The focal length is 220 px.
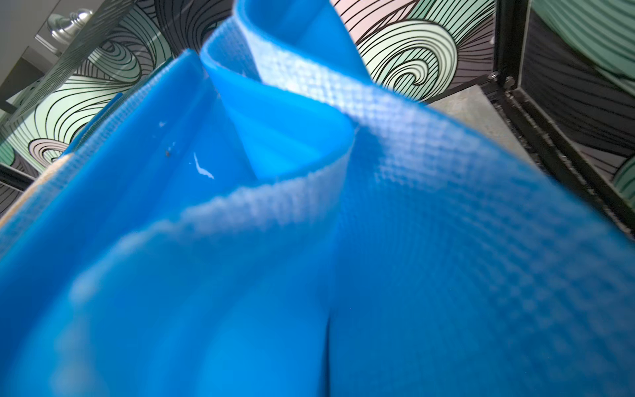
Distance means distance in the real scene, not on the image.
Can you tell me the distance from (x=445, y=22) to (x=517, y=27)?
106 millimetres

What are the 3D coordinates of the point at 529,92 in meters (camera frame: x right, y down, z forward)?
(0.338, -0.158, 0.362)

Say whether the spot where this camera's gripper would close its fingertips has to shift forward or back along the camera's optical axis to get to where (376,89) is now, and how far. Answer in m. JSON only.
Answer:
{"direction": "back", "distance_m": 0.045}

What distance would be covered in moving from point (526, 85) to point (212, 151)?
0.49 metres

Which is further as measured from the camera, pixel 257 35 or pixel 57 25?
pixel 57 25

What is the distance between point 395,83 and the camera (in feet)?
1.41

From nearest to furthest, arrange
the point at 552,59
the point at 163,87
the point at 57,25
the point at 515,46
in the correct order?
the point at 163,87 → the point at 57,25 → the point at 552,59 → the point at 515,46

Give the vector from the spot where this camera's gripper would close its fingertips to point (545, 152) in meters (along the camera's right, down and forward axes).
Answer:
(0.306, -0.108, 0.210)

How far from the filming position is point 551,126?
0.33 meters

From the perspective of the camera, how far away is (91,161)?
0.06 meters

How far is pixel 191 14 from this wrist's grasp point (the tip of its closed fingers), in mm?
494

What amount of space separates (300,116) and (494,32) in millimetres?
467

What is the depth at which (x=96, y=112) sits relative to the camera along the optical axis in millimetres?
519

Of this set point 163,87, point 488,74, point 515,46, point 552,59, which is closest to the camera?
point 163,87

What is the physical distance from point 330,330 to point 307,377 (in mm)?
20

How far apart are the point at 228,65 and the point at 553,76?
43.1 centimetres

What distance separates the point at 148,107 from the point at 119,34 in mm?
513

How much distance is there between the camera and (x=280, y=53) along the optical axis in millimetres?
60

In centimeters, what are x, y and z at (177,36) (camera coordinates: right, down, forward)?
(-26.2, -26.9, 40.1)

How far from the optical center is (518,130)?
12.92 inches

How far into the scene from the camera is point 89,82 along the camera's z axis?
18.53 inches

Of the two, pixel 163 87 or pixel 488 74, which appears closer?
pixel 163 87

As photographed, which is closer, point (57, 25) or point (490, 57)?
point (57, 25)

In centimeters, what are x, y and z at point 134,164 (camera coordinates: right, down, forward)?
(-6.0, -1.0, 7.1)

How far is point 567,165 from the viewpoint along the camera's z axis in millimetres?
289

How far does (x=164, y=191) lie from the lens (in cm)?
7.8

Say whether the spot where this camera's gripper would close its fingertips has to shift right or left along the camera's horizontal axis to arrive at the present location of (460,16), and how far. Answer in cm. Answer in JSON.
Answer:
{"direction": "right", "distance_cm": 21.5}
